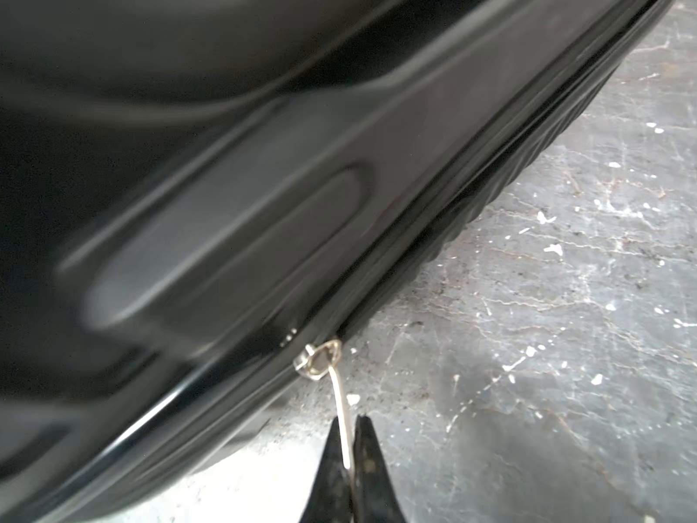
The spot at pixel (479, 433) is 0 mm above the floor.
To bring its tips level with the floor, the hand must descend 89 mm.
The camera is 196 mm above the floor.
